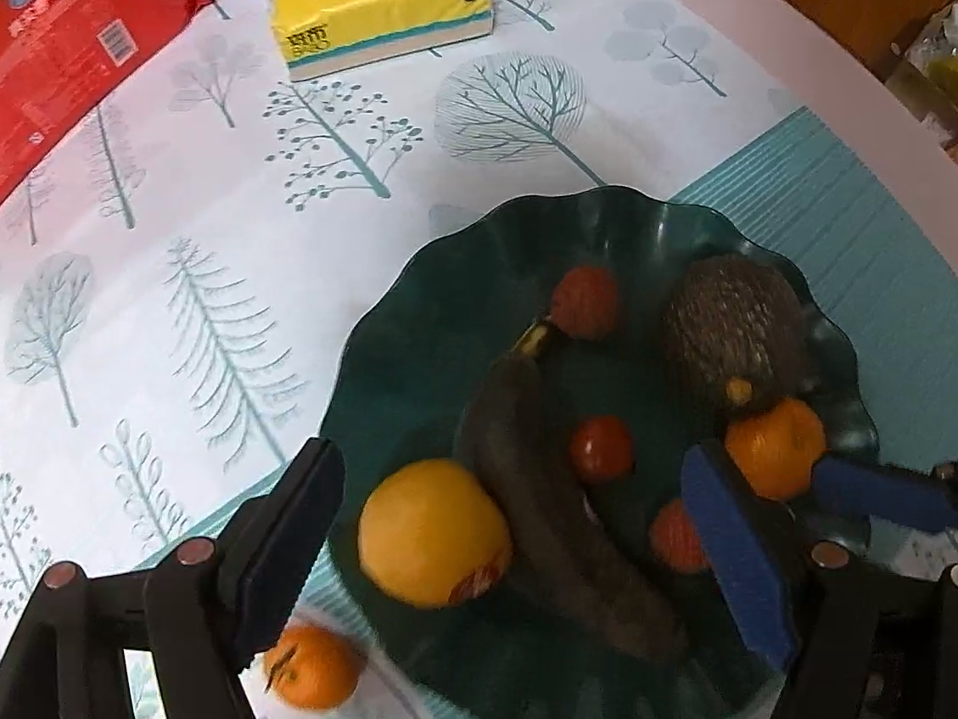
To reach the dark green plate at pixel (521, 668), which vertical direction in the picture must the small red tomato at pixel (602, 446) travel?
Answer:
down
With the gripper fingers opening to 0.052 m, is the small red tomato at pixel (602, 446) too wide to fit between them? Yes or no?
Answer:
no
